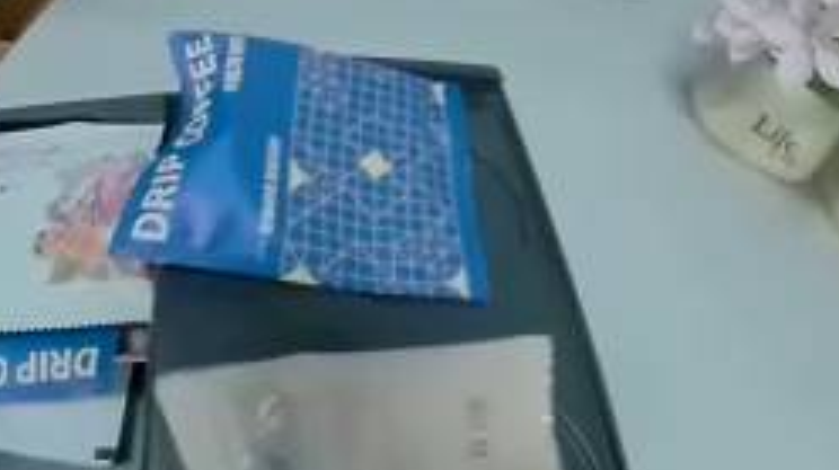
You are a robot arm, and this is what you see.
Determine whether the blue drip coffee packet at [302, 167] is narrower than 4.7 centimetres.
nope

